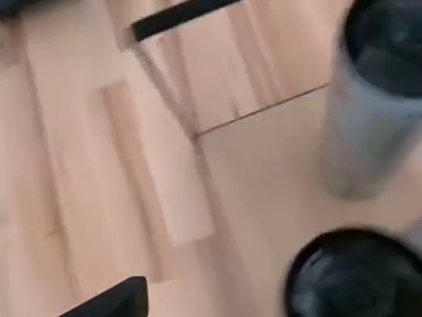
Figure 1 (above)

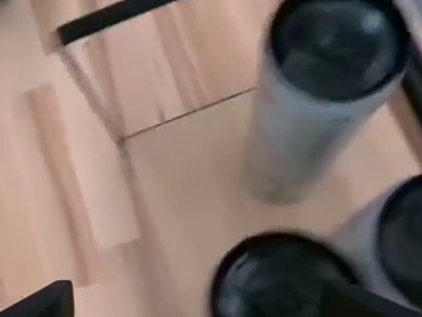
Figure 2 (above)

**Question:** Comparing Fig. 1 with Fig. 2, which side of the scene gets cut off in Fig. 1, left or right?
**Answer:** Right.

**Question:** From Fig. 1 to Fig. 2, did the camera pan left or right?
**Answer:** Right.

